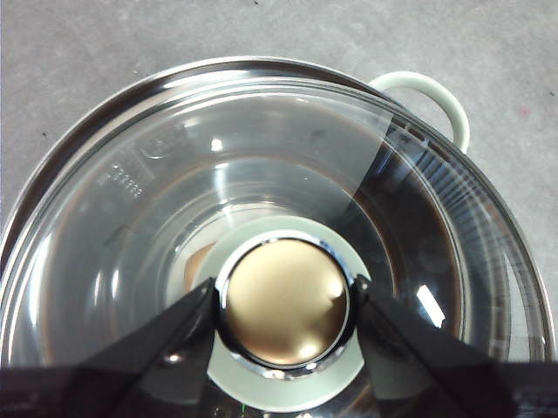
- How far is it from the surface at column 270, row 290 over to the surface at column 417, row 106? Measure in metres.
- Around 0.310 metres.
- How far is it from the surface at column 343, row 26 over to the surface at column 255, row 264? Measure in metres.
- Around 0.334 metres.
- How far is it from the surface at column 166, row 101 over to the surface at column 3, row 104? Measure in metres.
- Around 0.270 metres.
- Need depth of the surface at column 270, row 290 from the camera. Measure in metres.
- Close to 0.117 metres.
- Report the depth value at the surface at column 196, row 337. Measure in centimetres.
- Estimated at 10.1 centimetres.
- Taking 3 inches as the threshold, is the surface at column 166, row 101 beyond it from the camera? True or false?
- True.
